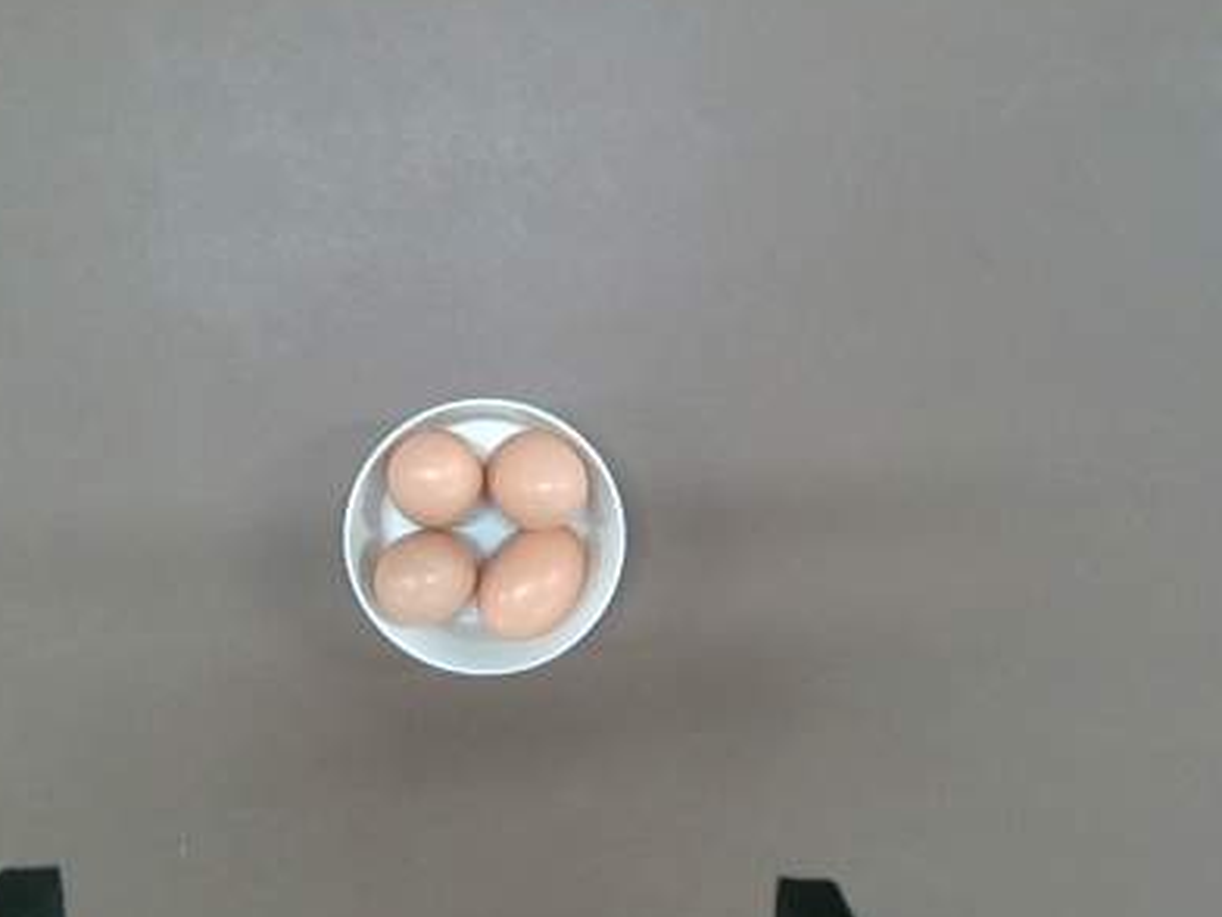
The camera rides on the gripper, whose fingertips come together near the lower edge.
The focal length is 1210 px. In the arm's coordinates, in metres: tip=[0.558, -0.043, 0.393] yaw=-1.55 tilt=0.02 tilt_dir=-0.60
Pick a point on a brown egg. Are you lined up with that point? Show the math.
Brown egg: pixel (534, 581)
Going straight down, the gripper lands at: (464, 523)
Gap right in the picture ≈ 0.029 m
Gap up in the picture ≈ -0.025 m
Picture right, in the arm's axes = (cos(yaw), sin(yaw)) = (cos(-1.55), sin(-1.55)) = (0.021, -1.000)
Picture up, in the arm's axes = (-sin(yaw), cos(yaw)) = (1.000, 0.021)
Move = gap right × picture right + gap up × picture up = 0.029 × (0.021, -1.000) + (-0.025) × (1.000, 0.021) = (-0.024, -0.030) m
Goal = tip + move = (0.558, -0.043) + (-0.024, -0.030) = (0.534, -0.073) m
Distance to move = √((-0.024)² + (-0.030)²) = 0.038 m
Lined up (within 0.02 m)? 0.038 ≥ 0.02, so no
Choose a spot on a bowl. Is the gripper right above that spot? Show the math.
Bowl: pixel (456, 647)
Going straight down, the gripper lands at: (464, 523)
Gap right in the picture ≈ -0.004 m
Gap up in the picture ≈ -0.055 m
Picture right, in the arm's axes = (cos(yaw), sin(yaw)) = (cos(-1.55), sin(-1.55)) = (0.021, -1.000)
Picture up, in the arm's axes = (-sin(yaw), cos(yaw)) = (1.000, 0.021)
Move = gap right × picture right + gap up × picture up = -0.004 × (0.021, -1.000) + (-0.055) × (1.000, 0.021) = (-0.055, 0.003) m
Goal = tip + move = (0.558, -0.043) + (-0.055, 0.003) = (0.503, -0.040) m
Distance to move = √((-0.055)² + 0.003²) = 0.055 m
Lined up (within 0.02 m)? 0.055 ≥ 0.02, so no
